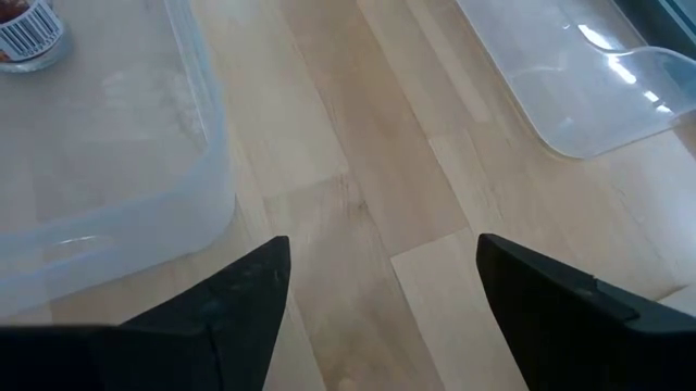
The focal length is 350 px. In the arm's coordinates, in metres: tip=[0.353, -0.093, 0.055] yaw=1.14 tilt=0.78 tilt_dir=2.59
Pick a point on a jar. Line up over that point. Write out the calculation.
Jar: pixel (35, 41)
Spot straight below the gripper: (353, 285)
Gap right in the picture ≈ -0.156 m
Gap up in the picture ≈ 0.104 m
Picture right, in the arm's axes = (cos(yaw), sin(yaw)) = (cos(1.14), sin(1.14)) = (0.418, 0.909)
Picture up, in the arm's axes = (-sin(yaw), cos(yaw)) = (-0.909, 0.418)
Move = gap right · picture right + gap up · picture up = -0.156 · (0.418, 0.909) + 0.104 · (-0.909, 0.418) = (-0.160, -0.098) m
New position = tip + move = (0.353, -0.093) + (-0.160, -0.098) = (0.193, -0.191) m
Length of the move = √((-0.160)² + (-0.098)²) = 0.188 m
Already lined up (within 0.02 m)? 0.188 ≥ 0.02, so no
